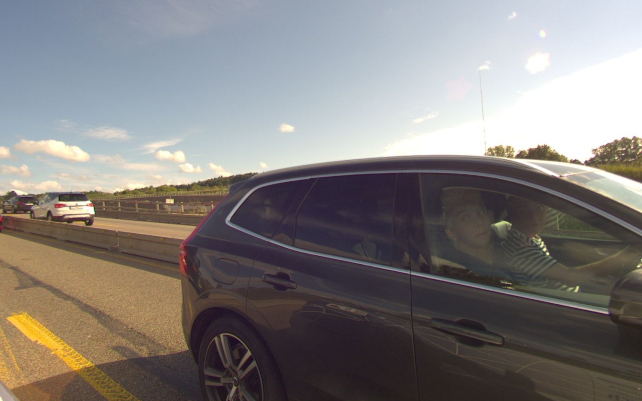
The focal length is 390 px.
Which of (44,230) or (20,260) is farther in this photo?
(44,230)

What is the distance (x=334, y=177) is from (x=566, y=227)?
1570 mm

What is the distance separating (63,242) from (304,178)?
39.9 feet

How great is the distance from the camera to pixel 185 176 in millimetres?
2923

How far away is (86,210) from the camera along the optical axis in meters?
15.2

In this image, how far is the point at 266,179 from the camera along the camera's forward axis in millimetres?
2461

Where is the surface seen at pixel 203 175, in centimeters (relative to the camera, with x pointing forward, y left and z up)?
(305, 93, 20)

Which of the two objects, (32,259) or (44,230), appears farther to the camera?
(44,230)

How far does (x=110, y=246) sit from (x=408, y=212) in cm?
921

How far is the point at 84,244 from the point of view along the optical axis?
1070cm

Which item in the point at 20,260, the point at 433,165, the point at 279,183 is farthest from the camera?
the point at 20,260

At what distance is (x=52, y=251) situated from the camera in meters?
9.65

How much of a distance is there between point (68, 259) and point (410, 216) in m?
8.54

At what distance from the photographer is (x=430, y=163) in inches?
111

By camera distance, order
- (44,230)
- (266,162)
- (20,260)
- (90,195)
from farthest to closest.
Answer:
1. (90,195)
2. (44,230)
3. (20,260)
4. (266,162)

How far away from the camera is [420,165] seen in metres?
3.05

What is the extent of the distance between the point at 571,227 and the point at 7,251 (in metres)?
12.1

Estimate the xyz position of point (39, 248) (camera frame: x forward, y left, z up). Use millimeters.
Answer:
(10378, 7695, -1264)

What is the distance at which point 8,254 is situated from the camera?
9326mm

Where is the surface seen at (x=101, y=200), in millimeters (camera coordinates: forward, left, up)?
(16130, 9286, 17)

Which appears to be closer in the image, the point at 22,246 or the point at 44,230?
the point at 22,246

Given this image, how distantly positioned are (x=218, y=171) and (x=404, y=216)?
1.38 m

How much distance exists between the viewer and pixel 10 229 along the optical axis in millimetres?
15937
